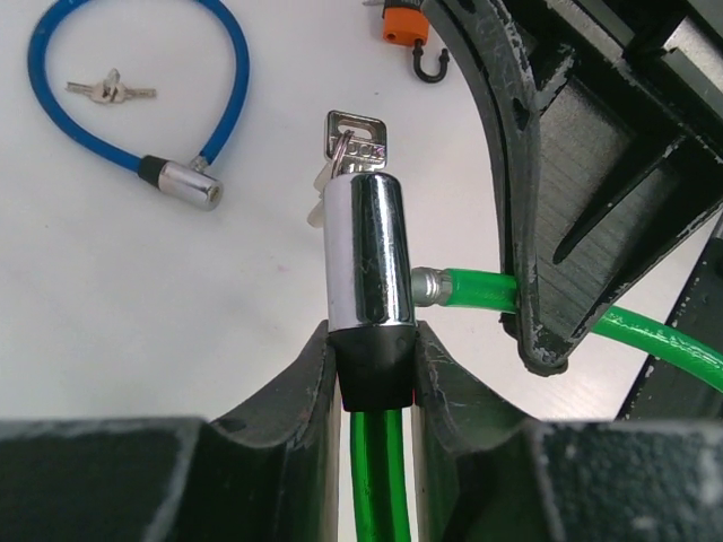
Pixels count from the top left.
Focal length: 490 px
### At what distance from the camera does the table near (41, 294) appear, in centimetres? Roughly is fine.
34 cm

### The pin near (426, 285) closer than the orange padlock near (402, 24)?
Yes

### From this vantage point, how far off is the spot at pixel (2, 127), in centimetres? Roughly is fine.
39 cm

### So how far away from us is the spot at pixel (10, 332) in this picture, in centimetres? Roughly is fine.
33 cm

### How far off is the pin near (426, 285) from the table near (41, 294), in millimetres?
318 mm

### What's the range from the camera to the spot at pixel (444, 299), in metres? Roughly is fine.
0.14 m

